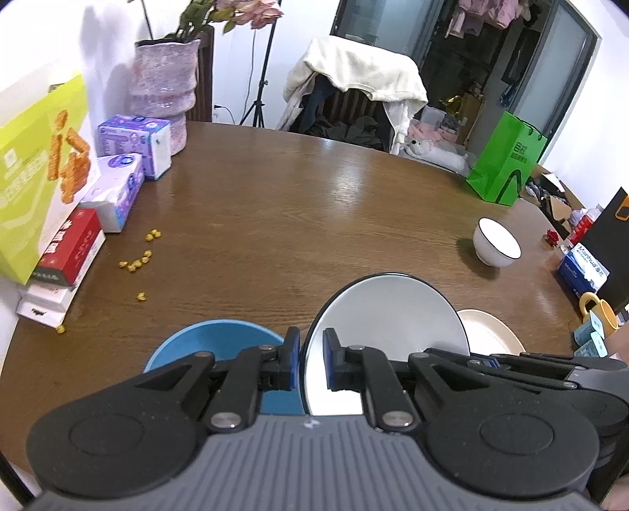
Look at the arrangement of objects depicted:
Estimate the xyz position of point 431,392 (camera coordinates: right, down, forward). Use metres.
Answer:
(0.032, 0.036, 0.070)

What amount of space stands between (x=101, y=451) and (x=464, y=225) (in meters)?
0.743

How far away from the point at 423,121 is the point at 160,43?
13.097 feet

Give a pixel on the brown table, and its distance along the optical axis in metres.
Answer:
(275, 220), 0.487 metres

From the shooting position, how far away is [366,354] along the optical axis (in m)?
0.098

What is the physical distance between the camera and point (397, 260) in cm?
49.5

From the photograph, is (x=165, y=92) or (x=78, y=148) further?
(x=165, y=92)

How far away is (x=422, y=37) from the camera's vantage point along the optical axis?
157.8 cm

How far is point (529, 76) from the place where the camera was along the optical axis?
1.670 meters

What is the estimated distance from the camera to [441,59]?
9.938 ft

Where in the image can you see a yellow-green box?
(35, 165)

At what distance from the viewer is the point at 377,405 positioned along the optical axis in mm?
64

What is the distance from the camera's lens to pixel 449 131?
3.592 metres

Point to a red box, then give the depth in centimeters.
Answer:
(73,248), 27.6 centimeters

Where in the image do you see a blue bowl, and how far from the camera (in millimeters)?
(212, 342), 265 millimeters

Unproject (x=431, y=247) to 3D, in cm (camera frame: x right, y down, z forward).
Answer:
(23.0, -2.8, 54.5)

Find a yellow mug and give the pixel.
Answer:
(598,309)

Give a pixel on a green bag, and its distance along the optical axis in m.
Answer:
(507, 157), 0.684 m

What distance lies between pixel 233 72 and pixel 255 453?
1968mm

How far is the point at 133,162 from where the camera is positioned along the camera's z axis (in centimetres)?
40.4

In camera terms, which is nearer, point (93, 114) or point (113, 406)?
point (113, 406)

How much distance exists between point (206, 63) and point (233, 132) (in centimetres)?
55.1

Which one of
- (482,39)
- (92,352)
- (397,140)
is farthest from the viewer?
(482,39)
